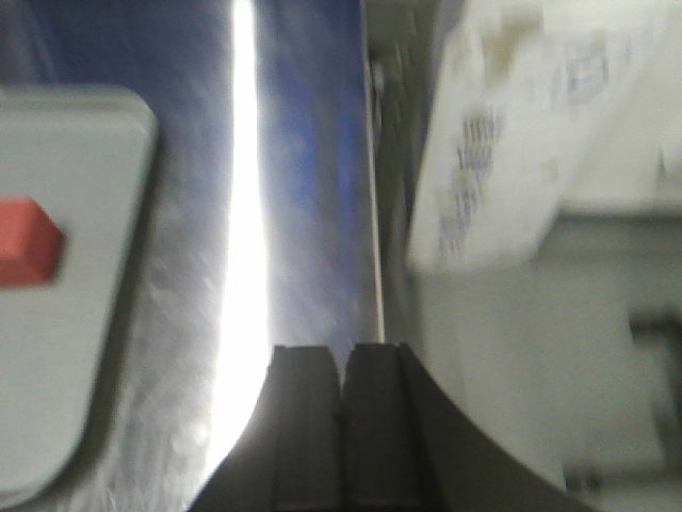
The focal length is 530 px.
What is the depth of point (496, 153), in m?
0.873
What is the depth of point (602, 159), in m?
0.887
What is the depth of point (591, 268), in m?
1.220
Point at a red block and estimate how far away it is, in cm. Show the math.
Pixel: (22, 243)
Endpoints: (31, 200), (31, 285)
Apparent size = 285 - 200 = 85 px
True size ≈ 4.3 cm
Distance = focal length · true size / apparent size = 530 · 4.3 / 85 = 26.8 cm
